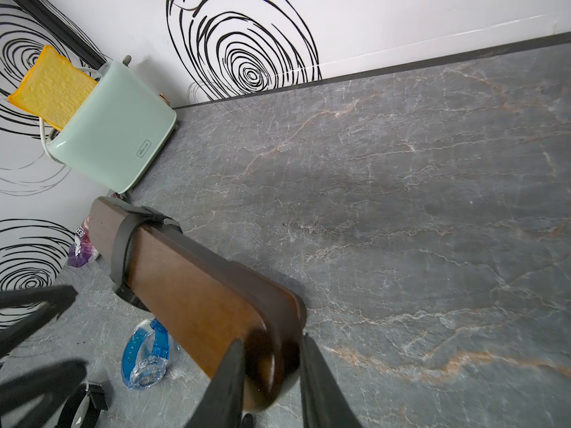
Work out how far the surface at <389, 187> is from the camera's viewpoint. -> 26.4 cm from the camera.
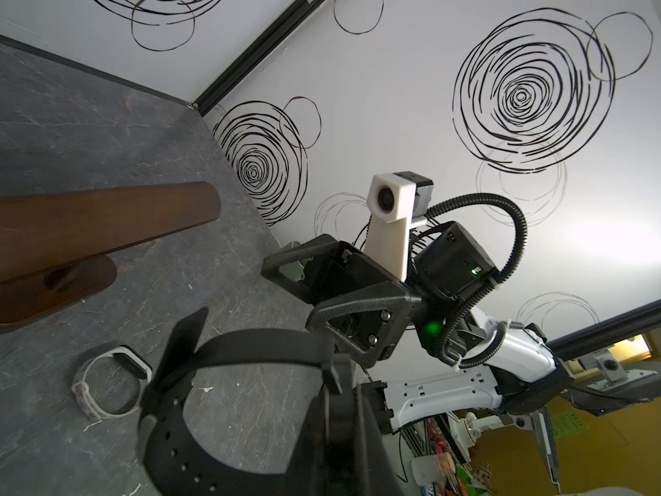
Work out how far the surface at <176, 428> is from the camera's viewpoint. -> 9.6 cm from the camera.
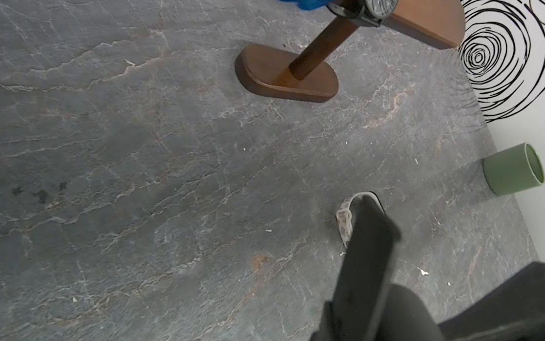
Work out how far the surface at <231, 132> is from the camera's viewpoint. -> 30.5 cm from the camera.
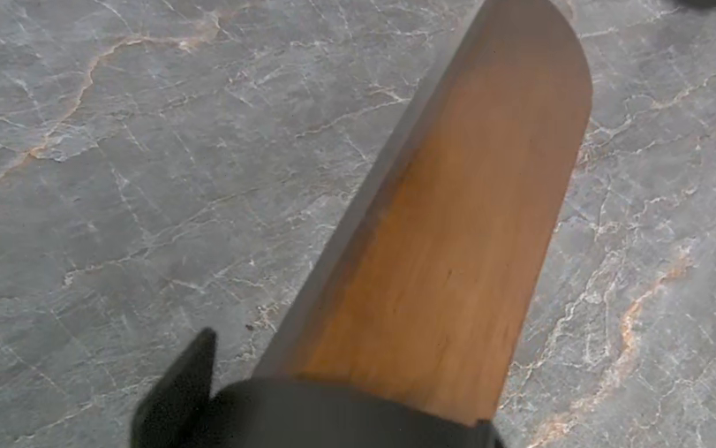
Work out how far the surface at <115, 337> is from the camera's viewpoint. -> 27.5 cm from the camera.
